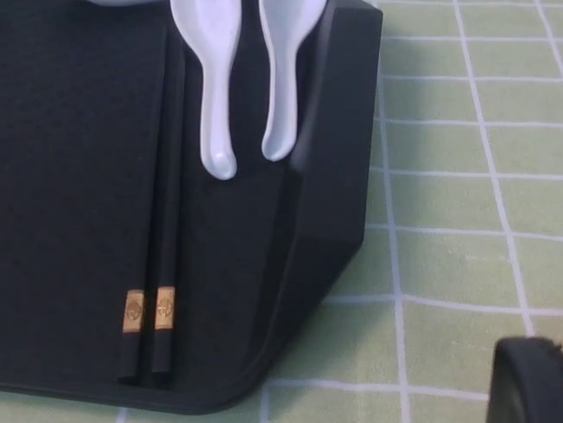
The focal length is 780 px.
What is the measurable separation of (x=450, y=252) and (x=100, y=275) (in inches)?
5.57

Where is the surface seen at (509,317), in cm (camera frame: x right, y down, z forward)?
(8.5, 4.0, 29.7)

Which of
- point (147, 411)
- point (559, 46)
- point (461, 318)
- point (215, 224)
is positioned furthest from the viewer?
point (559, 46)

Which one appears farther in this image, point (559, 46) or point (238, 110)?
point (559, 46)

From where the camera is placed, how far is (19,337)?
28.6 centimetres

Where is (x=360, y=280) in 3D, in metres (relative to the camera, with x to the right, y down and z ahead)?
(0.031, 0.027, 0.310)

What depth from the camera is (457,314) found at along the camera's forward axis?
0.978 feet

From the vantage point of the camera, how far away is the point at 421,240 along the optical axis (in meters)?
0.327

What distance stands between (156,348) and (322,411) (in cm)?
6.3

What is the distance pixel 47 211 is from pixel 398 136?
16.8 centimetres

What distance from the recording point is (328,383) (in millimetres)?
275

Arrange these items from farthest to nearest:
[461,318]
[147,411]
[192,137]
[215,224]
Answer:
[192,137] → [215,224] → [461,318] → [147,411]

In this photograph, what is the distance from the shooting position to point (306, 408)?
0.877 ft

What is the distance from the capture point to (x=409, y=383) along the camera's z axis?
275mm

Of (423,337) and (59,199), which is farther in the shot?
(59,199)

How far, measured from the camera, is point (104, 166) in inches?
14.08

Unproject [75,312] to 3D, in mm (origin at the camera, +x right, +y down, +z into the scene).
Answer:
(-78, 38, 295)

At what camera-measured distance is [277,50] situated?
1.338 ft

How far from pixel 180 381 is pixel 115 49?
0.223 m

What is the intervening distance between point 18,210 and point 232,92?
12.6 cm

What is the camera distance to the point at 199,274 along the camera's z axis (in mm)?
311

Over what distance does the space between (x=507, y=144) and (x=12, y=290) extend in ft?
0.760

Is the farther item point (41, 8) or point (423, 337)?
point (41, 8)
